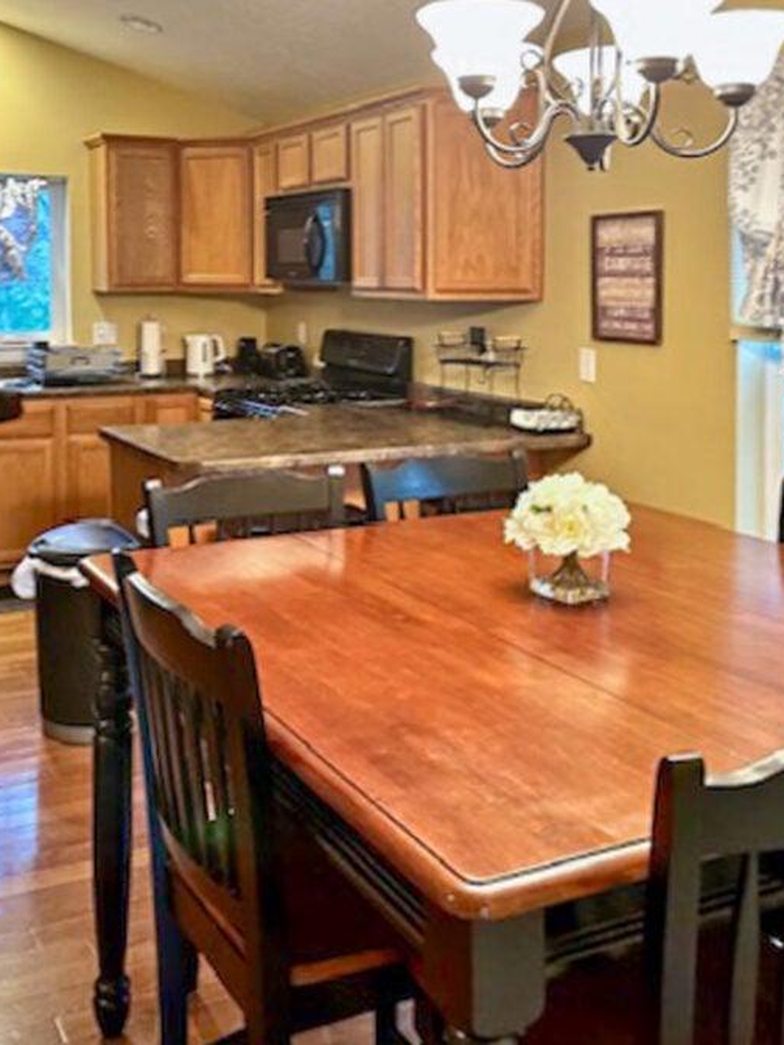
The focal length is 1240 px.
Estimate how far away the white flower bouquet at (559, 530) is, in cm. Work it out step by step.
Edge pixels: (566, 471), (566, 606)
Actual size: about 22.7 cm
Size in pixels = 606 - 471 = 135 px
Distance = focal length * actual size / size in pixels = 1240 * 22.7 / 135 = 208.5 cm
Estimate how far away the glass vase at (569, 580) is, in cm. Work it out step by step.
Edge pixels: (528, 580), (610, 579)
Actual size: about 14.1 cm
Size in pixels = sqrt((610 - 528)^2 + (580 - 579)^2) = 82 px
Distance = focal length * actual size / size in pixels = 1240 * 14.1 / 82 = 213.2 cm
